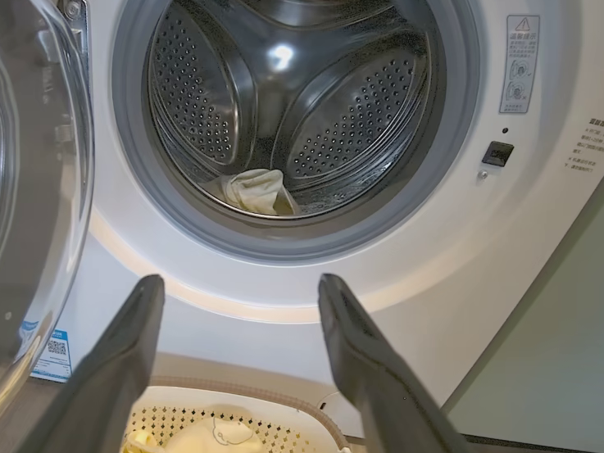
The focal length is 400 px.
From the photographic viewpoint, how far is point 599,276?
1.528 ft

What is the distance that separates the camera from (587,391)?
0.571 metres

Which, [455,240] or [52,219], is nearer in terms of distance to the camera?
[52,219]

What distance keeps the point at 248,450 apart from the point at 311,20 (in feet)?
2.170

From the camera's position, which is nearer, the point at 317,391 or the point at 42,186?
the point at 42,186

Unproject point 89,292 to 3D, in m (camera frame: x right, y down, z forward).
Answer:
(-0.259, 0.083, 0.459)

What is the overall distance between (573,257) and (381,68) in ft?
1.368

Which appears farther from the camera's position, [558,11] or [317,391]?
[317,391]

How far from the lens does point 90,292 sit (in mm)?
459

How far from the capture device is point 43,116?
0.217m

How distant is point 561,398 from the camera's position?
1.896ft

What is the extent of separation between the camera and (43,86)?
20.6 centimetres

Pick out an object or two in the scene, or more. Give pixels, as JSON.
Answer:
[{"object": "steel drum", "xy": [293, 64]}]

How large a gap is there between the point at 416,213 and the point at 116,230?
1.084 ft

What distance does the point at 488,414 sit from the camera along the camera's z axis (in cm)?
59.2

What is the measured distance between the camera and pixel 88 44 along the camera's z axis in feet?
1.084

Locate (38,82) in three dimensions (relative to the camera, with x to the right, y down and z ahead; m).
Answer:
(-0.148, -0.082, 0.206)

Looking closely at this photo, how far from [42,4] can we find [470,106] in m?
0.339
